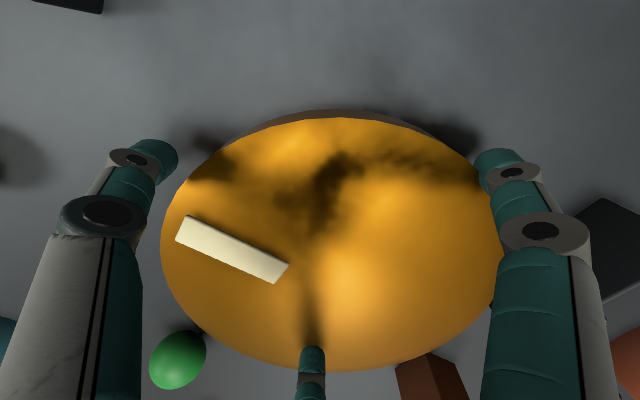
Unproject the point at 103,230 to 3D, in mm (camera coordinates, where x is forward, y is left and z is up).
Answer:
(74, 66, -9)

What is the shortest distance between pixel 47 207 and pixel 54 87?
0.097m

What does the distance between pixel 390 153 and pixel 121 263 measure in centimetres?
11.4

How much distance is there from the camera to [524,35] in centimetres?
12.5

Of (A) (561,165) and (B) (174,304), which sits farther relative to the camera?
(B) (174,304)

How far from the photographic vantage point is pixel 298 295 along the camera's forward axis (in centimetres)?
17.2

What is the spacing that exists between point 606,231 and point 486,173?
0.117 meters

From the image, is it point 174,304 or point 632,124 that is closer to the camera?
point 632,124

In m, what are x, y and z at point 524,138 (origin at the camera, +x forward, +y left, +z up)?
(0.152, -0.128, 0.039)

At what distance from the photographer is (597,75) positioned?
5.28 inches

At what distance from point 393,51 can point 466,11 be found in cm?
3.8

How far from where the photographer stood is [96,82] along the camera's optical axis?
14.0 centimetres

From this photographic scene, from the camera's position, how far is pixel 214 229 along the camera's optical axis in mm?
141

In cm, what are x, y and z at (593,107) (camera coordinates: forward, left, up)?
(14.2, -16.1, 5.4)

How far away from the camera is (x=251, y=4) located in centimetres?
12.1

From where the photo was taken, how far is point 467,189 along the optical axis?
132mm

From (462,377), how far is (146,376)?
0.399 meters

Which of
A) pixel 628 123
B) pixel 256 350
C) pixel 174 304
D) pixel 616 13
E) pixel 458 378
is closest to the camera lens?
pixel 616 13

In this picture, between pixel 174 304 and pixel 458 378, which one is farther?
pixel 458 378

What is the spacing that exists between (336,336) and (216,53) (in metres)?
0.213

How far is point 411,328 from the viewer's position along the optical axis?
7.52 inches

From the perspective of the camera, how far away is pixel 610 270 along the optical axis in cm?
14.9

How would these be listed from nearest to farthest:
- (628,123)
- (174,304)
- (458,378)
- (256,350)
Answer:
(628,123) < (256,350) < (174,304) < (458,378)
